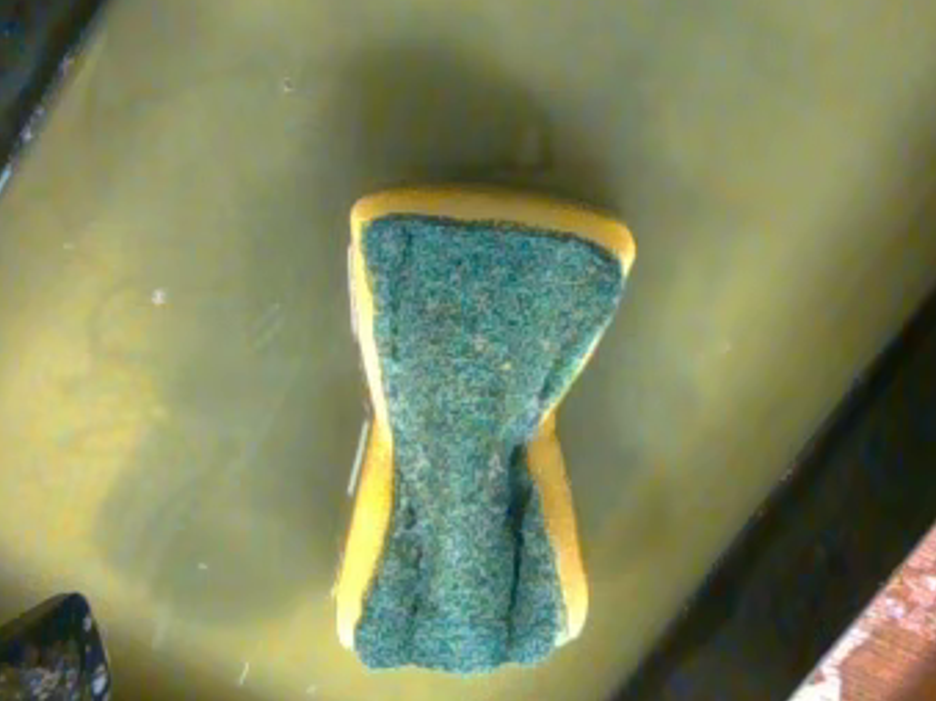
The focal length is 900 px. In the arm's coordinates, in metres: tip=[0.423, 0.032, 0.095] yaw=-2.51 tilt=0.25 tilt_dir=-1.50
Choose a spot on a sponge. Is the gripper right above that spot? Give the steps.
Sponge: pixel (484, 269)
Going straight down, the gripper lands at: (493, 401)
Offset right in the image ~ -0.002 m
Offset up in the image ~ 0.025 m
Image right, in the arm's axes = (cos(yaw), sin(yaw)) = (cos(-2.51), sin(-2.51)) = (-0.807, -0.590)
Image up, in the arm's axes = (-sin(yaw), cos(yaw)) = (0.590, -0.807)
Move = offset right * image right + offset up * image up = -0.002 * (-0.807, -0.590) + 0.025 * (0.590, -0.807) = (0.016, -0.019) m
Goal = tip + move = (0.423, 0.032) + (0.016, -0.019) = (0.439, 0.013) m
Distance to move = sqrt(0.016**2 + (-0.019)**2) = 0.025 m
Lined up (within 0.02 m)? 0.025 >= 0.02, so no
